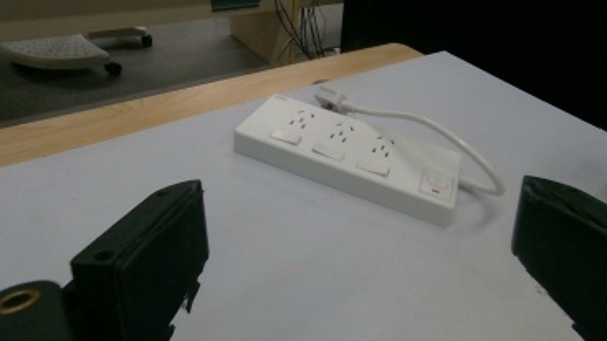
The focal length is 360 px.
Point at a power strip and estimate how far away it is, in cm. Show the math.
Pixel: (391, 169)
Edge pixels: (249, 118), (456, 192)
Apparent span = sqrt((456 - 249)^2 + (192 - 118)^2) = 220 px
Actual span: about 20.9 cm
Distance = focal length * actual span / apparent span = 360 * 20.9 / 220 = 34.2 cm
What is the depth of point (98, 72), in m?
1.635
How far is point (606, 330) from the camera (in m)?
0.070
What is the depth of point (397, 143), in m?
0.362
